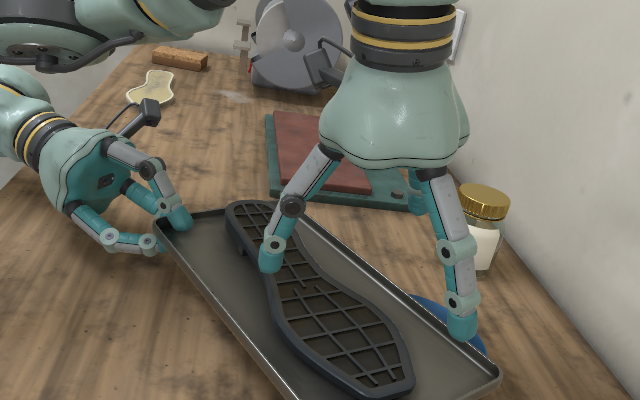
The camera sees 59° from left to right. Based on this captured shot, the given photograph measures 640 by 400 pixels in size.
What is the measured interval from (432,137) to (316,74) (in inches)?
4.84

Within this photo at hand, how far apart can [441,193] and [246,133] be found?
0.65 metres

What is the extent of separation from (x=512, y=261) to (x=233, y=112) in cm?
57.0

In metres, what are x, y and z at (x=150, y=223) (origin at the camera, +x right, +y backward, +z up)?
(-0.187, -0.620, -0.026)

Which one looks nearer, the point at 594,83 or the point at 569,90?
the point at 594,83

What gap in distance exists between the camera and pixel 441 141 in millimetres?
323

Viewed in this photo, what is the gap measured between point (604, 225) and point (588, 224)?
0.03m

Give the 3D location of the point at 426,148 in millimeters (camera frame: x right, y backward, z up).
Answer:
(61, -323, 30)

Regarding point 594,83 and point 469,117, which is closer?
point 594,83

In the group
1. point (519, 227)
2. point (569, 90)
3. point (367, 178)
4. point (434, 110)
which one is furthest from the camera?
point (367, 178)

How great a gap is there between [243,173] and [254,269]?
0.33m

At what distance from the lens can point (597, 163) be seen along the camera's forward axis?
0.58 m

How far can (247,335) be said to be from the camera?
38.5 centimetres

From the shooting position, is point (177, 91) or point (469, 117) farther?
point (177, 91)

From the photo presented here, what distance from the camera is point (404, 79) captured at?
12.39 inches

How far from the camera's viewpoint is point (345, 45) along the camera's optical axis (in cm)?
150.8

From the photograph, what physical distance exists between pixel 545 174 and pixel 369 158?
1.399 feet

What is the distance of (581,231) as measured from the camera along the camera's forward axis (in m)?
0.60

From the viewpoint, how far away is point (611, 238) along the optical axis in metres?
0.55

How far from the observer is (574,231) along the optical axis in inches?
23.94

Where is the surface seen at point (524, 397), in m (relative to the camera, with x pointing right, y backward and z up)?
(0.171, -0.471, -0.165)

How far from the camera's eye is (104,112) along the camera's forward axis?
91.0 centimetres

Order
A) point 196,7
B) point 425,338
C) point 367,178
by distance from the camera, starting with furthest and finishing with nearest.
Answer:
point 367,178 > point 425,338 > point 196,7
